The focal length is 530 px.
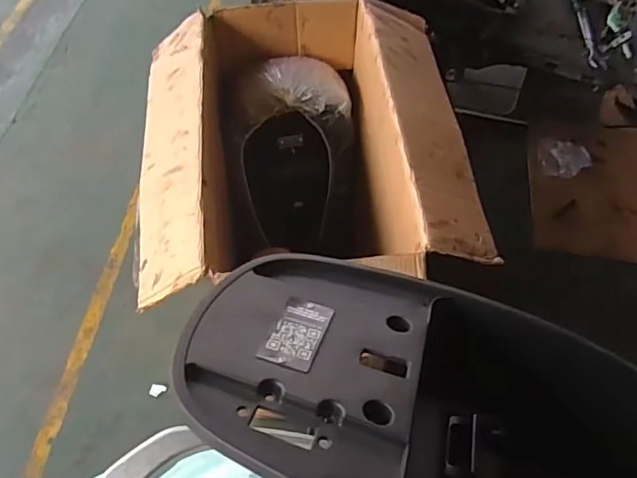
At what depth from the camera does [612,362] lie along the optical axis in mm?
508

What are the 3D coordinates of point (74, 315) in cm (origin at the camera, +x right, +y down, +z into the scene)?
(-74.4, 23.5, 161.1)

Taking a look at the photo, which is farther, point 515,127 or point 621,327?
point 515,127

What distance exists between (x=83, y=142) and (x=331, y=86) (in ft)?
3.433

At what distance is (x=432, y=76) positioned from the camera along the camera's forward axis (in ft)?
3.627

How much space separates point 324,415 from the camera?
38.6 cm

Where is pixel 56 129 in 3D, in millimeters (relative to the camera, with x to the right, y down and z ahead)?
(-888, -369, 1823)

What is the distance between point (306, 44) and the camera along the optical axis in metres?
1.202

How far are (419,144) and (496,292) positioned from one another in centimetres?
97.8

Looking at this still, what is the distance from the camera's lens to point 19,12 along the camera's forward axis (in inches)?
83.26

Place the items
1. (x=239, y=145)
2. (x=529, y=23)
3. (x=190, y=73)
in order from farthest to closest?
(x=529, y=23), (x=239, y=145), (x=190, y=73)

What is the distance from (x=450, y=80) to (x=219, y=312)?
1.769 m

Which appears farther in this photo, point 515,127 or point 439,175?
point 515,127

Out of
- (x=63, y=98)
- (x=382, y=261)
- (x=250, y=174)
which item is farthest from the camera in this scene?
(x=63, y=98)

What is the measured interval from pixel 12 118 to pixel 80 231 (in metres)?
0.482

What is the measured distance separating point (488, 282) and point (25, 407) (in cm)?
145.5

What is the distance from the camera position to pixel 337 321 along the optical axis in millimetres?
469

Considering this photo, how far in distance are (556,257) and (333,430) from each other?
154.1 cm

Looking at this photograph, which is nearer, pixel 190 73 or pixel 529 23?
pixel 190 73

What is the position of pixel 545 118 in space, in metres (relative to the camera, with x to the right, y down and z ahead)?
(0.797, -0.422, 1.903)

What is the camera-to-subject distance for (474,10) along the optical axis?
155.7 centimetres

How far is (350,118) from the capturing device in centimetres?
125.2

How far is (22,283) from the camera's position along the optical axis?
5.165ft
